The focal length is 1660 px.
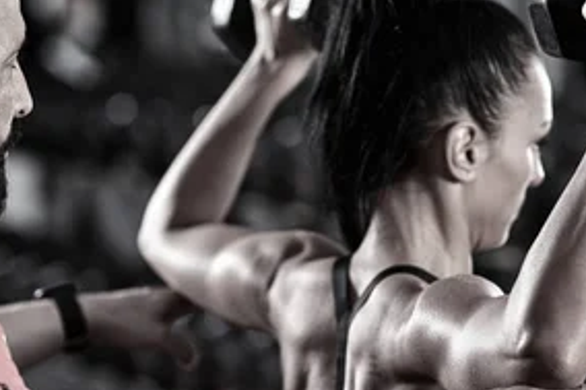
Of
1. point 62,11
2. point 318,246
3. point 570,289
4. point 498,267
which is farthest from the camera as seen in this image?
point 62,11

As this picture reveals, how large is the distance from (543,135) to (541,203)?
2729mm

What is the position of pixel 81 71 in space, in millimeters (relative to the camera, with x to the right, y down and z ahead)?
(-779, -456, 6139)

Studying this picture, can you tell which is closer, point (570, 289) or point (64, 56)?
point (570, 289)

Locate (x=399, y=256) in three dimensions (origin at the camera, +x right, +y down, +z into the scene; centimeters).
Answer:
(10, 6, 153)

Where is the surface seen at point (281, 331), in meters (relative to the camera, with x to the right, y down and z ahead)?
(-0.01, 0.14, 1.70)

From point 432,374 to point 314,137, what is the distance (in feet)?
1.04

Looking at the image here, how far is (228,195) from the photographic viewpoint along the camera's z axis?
1.84 m

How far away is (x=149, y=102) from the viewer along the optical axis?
216 inches

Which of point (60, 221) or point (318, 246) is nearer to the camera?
point (318, 246)

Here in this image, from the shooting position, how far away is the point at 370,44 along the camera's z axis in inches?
60.2

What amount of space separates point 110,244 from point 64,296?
10.2 ft

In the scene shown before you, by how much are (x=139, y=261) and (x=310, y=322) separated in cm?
307

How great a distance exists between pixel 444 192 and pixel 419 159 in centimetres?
4

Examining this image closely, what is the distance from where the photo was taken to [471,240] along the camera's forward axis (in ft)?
5.09

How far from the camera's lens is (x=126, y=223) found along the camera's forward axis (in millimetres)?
4870

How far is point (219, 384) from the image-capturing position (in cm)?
428

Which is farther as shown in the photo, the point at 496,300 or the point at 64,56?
the point at 64,56

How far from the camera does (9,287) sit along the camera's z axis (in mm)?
5028

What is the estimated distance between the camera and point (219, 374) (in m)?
4.28

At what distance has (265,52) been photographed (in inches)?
69.9

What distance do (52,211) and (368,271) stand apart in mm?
4310

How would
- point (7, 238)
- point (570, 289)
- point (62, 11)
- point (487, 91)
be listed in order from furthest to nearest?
point (62, 11), point (7, 238), point (487, 91), point (570, 289)
